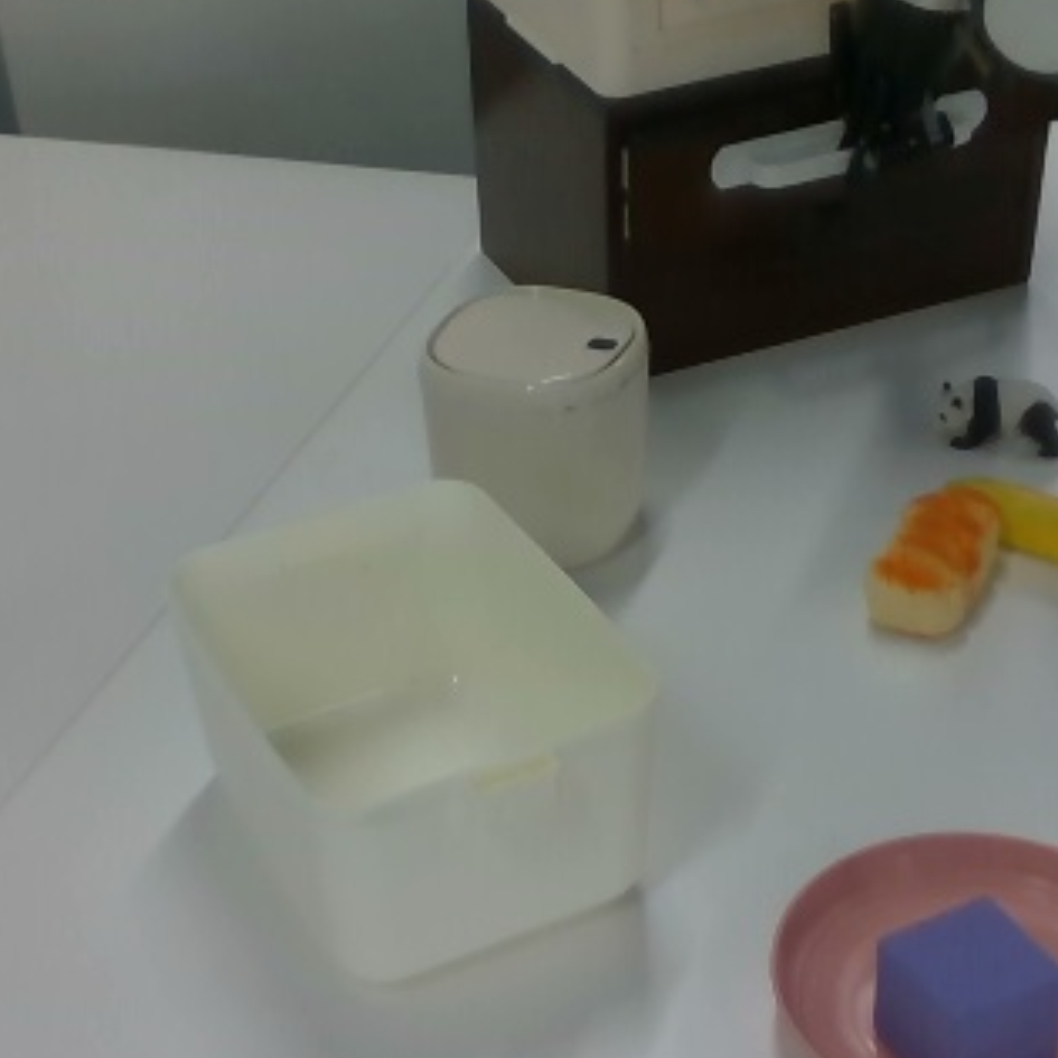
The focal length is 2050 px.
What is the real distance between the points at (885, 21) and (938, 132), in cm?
8.3
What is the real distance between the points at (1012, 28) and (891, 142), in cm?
24.2
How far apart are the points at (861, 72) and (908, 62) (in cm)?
6.5
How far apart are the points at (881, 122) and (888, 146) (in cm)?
1.7
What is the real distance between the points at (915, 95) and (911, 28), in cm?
5.4
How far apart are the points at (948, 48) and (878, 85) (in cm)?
5.9
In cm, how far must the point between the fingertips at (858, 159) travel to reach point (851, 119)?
3.8
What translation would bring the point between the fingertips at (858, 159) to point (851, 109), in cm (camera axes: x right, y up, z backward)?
-1.2, 2.4, 3.7
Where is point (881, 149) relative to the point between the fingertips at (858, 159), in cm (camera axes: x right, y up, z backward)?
0.4, -0.8, 6.1
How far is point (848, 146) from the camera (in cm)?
137.8
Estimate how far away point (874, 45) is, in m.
1.256
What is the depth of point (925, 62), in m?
1.253
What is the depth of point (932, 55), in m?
1.249
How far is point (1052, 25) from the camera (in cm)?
105.9
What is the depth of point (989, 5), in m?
1.078
